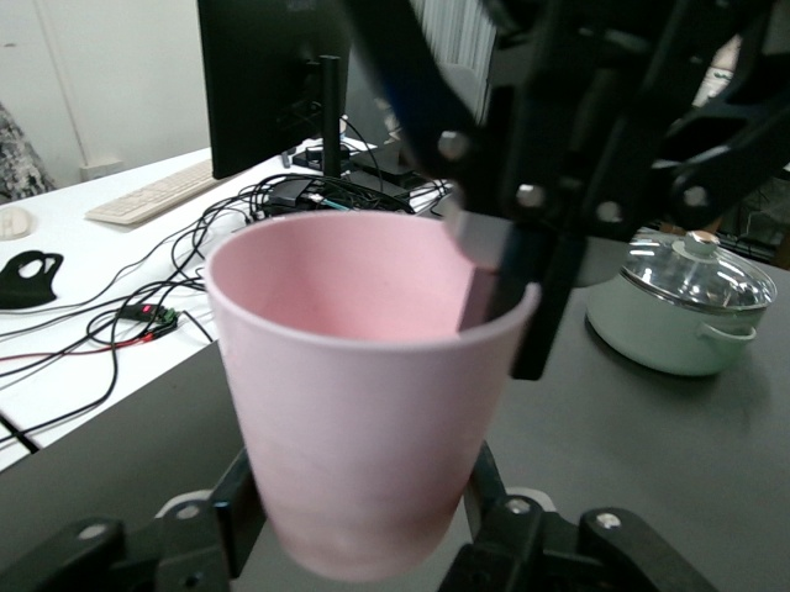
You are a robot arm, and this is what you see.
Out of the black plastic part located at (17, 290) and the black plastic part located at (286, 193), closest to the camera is the black plastic part located at (17, 290).
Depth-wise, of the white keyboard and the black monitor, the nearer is the black monitor.
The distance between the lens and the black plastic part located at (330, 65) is 935 millimeters.
